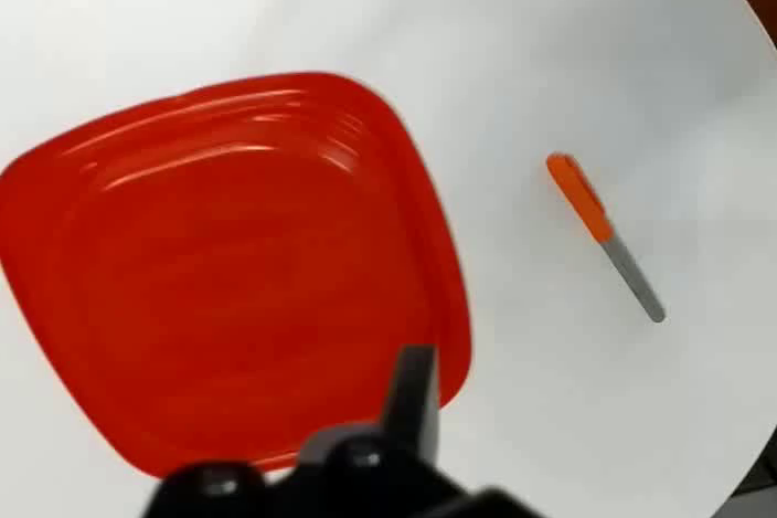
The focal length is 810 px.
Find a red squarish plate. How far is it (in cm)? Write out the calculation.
Pixel: (229, 270)
Edge pixels: (43, 351), (436, 195)
Apparent span = sqrt((436 - 43)**2 + (351 - 195)**2) = 423 px
Real span ~ 25.3 cm
Depth = focal length * real span / apparent span = 810 * 25.3 / 423 = 48.4 cm
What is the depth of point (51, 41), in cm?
42.2
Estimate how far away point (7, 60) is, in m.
0.423
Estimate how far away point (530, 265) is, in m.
0.516
